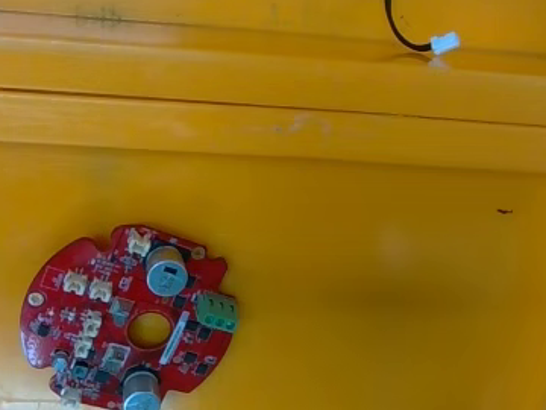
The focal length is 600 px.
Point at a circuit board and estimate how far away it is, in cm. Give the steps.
Position in the image: (81, 315)
Opposite edges: (21, 342), (220, 294)
Apparent size = sqrt((220 - 21)^2 + (342 - 294)^2) = 205 px
True size: about 8.7 cm
Distance = focal length * true size / apparent size = 600 * 8.7 / 205 = 25.5 cm
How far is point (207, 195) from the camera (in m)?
0.252
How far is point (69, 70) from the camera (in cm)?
17.2
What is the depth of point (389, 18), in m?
0.235
